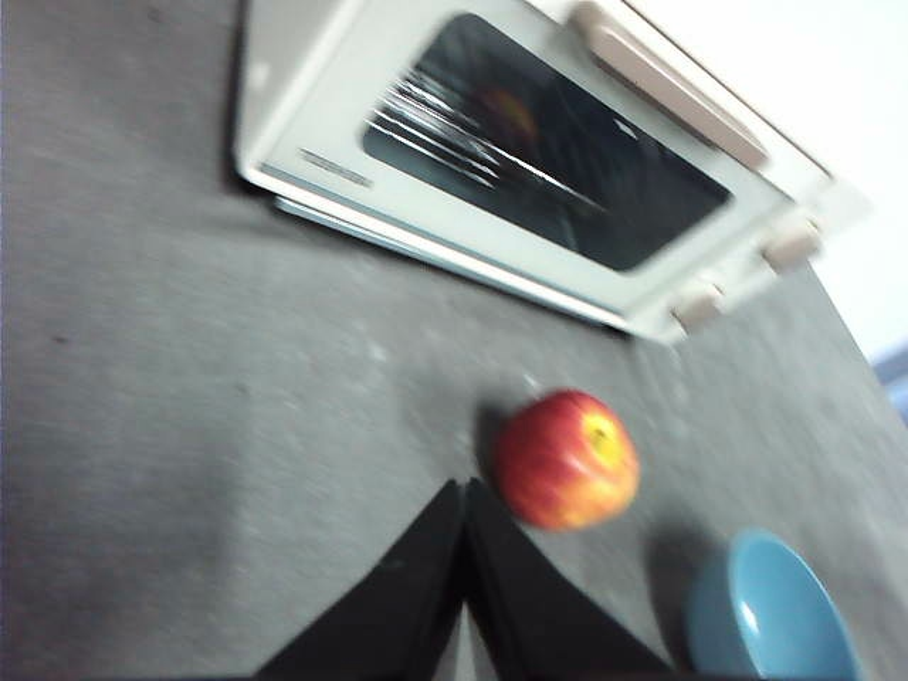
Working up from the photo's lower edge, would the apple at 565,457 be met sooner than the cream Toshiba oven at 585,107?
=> yes
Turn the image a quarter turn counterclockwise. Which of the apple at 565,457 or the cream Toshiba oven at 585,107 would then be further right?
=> the apple
